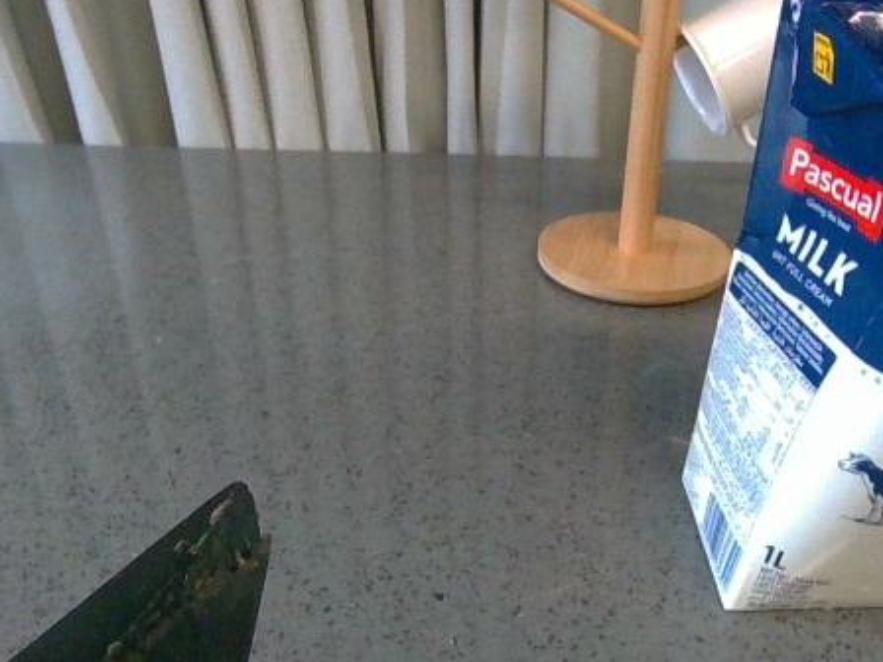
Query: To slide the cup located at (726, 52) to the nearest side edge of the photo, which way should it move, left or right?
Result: Right.
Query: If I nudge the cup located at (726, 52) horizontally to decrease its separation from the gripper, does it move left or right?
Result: Left.
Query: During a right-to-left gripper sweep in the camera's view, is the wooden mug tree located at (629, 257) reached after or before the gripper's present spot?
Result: Before.
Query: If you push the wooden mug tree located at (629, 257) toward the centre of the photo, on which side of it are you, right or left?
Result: Right.
